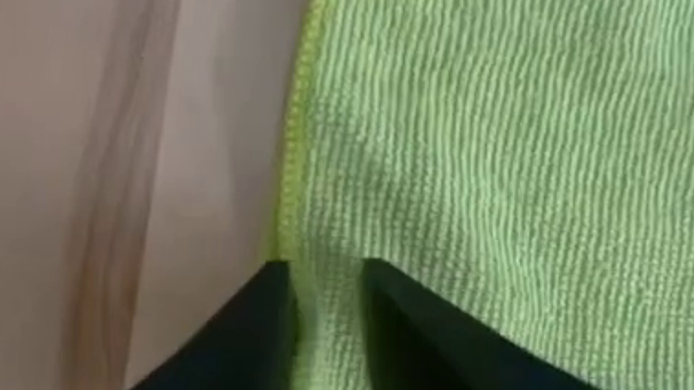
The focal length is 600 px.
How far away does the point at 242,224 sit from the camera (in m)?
0.118

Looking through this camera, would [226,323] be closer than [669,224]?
Yes

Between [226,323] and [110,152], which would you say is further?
[110,152]

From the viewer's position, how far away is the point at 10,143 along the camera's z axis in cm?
10.8

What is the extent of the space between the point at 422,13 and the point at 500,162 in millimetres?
34

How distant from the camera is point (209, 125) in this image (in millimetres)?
117

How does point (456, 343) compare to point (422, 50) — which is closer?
point (456, 343)

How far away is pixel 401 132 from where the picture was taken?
0.385ft

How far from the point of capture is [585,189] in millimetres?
126

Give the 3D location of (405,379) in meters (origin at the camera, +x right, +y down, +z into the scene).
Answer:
(0.008, 0.025, 0.083)

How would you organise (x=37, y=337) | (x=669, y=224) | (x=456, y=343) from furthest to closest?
(x=669, y=224)
(x=37, y=337)
(x=456, y=343)

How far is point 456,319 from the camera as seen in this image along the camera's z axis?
0.082 metres

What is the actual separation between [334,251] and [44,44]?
7.1 centimetres

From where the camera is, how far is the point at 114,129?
0.371 feet

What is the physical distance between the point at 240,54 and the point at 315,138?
0.080 ft

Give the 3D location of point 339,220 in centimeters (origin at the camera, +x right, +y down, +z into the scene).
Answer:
(-0.2, 0.5, 11.4)

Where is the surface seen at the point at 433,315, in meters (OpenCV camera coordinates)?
(0.011, 0.016, 0.083)

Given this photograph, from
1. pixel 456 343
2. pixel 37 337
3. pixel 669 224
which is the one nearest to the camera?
pixel 456 343

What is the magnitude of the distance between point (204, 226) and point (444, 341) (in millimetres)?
59

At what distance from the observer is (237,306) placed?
8.2cm

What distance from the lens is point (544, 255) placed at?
12.4 cm

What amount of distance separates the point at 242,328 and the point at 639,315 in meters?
0.089

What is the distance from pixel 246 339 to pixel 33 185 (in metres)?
0.064
